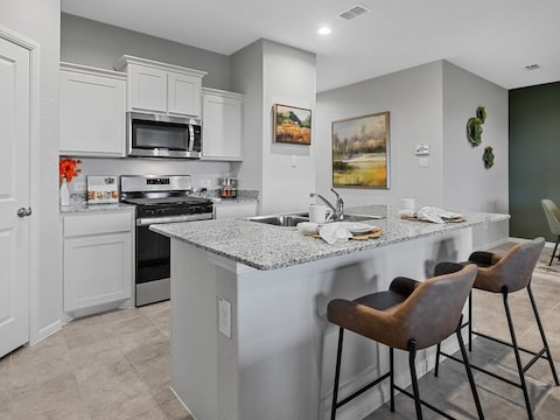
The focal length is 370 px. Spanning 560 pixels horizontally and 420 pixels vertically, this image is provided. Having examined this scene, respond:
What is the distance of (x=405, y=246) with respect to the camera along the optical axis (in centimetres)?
213

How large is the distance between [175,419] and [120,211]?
191 cm

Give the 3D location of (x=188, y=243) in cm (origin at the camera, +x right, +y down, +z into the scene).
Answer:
(-38, 14, 151)

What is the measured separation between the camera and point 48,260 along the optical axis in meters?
2.67

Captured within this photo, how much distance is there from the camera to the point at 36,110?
8.28 ft

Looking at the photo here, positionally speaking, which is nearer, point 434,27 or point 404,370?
point 404,370

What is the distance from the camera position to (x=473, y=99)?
5366mm

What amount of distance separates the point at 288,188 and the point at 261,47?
1571mm

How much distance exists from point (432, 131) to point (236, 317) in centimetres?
432

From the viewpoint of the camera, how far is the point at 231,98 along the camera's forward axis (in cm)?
423

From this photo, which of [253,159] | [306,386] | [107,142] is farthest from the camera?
[253,159]

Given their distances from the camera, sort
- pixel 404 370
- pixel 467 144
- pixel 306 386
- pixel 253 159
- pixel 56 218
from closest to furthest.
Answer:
1. pixel 306 386
2. pixel 404 370
3. pixel 56 218
4. pixel 253 159
5. pixel 467 144

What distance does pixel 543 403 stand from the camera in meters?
1.93

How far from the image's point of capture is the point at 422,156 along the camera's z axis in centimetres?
497

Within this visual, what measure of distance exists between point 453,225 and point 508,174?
5.35 meters

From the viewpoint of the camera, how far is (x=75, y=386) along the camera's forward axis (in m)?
2.03

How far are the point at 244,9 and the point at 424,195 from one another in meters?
3.22

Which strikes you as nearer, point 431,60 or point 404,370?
point 404,370

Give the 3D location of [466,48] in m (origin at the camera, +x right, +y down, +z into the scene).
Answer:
(2.16, -1.88, 4.34)

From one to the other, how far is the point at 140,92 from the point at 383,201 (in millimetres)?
3596

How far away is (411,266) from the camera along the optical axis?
85.6 inches

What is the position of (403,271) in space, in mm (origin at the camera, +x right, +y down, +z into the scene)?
(701, 350, 2120)
